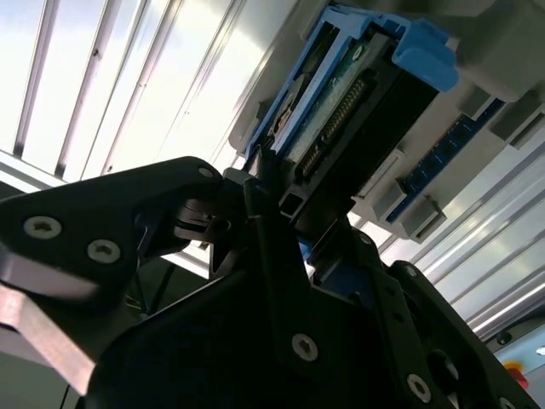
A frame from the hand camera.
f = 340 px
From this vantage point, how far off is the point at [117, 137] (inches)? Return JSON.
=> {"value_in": 12.1}
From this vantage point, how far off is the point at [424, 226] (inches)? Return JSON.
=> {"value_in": 12.0}
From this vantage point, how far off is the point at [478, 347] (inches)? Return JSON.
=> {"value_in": 3.7}
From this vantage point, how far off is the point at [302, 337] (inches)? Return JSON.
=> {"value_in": 2.7}
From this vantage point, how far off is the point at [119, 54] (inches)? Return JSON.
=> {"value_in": 10.6}
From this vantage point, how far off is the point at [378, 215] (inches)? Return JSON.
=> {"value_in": 12.1}
